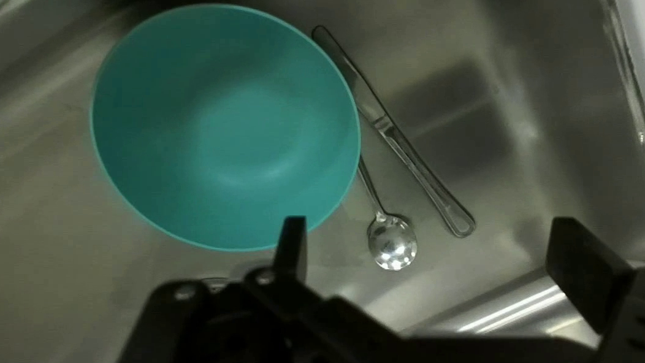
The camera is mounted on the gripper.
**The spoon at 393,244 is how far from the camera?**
Approx. 38.8 centimeters.

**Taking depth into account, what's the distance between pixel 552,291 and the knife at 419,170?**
Approx. 16.6 centimeters.

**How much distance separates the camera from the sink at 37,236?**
Approx. 41.2 centimeters.

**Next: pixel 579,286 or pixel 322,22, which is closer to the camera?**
Pixel 579,286.

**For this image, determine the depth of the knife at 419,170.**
Approx. 38.1 centimeters.

